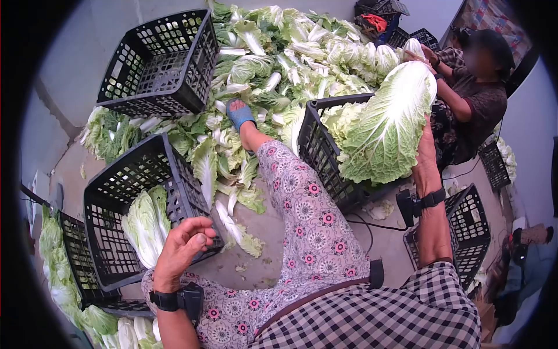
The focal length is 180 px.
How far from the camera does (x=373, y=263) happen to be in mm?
358

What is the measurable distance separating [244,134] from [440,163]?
3.073ft

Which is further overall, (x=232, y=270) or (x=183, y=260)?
(x=232, y=270)

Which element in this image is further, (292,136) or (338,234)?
(292,136)

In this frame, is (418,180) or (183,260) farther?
(418,180)

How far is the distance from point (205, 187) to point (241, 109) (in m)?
0.321

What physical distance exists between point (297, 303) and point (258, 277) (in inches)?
12.86

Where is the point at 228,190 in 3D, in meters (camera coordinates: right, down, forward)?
(-0.244, 0.045, 0.632)

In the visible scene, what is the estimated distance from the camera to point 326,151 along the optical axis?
0.529 meters

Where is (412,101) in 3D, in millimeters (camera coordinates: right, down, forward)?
(213, -137, 247)

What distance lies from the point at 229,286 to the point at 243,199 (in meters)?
0.325

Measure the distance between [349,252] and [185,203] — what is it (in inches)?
14.89

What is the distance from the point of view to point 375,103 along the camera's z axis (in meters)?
0.283

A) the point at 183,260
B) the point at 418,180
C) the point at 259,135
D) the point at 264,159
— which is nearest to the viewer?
the point at 183,260

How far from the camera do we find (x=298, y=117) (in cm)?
74.9

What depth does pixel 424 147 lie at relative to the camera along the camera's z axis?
10.18 inches

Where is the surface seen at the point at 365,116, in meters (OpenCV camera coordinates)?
(0.127, -0.108, 0.286)

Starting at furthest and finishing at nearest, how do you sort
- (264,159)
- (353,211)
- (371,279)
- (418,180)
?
(353,211)
(264,159)
(371,279)
(418,180)

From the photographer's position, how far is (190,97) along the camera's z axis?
0.466m

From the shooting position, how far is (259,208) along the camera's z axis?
24.97 inches

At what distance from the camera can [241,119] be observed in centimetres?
61.4

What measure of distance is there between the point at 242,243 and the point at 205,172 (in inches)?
11.30

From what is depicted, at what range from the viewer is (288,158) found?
1.450ft
